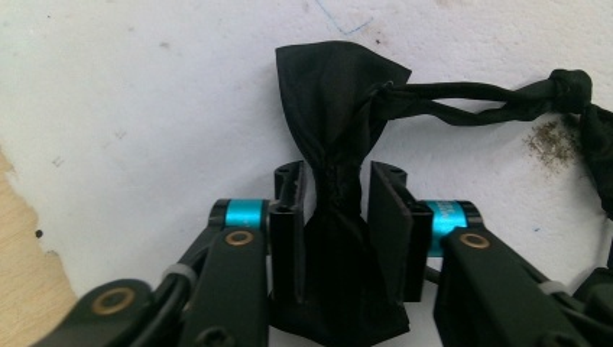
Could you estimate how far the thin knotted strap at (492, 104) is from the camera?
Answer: approximately 4.6 in
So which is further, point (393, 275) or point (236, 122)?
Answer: point (236, 122)
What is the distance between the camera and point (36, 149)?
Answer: approximately 5.0 in
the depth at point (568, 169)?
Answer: approximately 4.5 in
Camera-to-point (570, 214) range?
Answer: approximately 4.4 in
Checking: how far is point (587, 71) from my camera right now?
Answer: approximately 4.7 in
